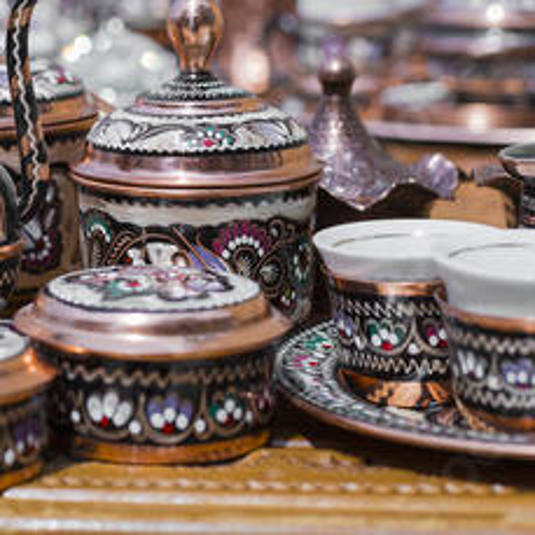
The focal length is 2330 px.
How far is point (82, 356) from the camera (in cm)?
77.1
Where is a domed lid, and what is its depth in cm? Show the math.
Location: (153, 314)
Edges: (17, 314), (288, 321)
Size in the image = √((288 - 17)² + (321 - 314)²) = 271 px
Physical size ≈ 9.0 cm
Distance = focal length · physical size / size in the image = 2330 · 9.0 / 271 = 77.4 cm
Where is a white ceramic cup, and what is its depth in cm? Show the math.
Location: (388, 248)
Edges: (321, 255), (494, 227)
Size in the image = √((494 - 321)² + (255 - 227)²) = 175 px
Physical size ≈ 6.1 cm
Distance = focal length · physical size / size in the image = 2330 · 6.1 / 175 = 81.2 cm
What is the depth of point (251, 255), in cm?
85.7
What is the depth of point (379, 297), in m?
0.80
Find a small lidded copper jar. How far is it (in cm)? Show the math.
Location: (202, 176)
Edges: (150, 89), (293, 321)
Size in the image = √((293 - 150)² + (321 - 89)²) = 273 px
Physical size ≈ 10.0 cm
Distance = focal length · physical size / size in the image = 2330 · 10.0 / 273 = 85.3 cm
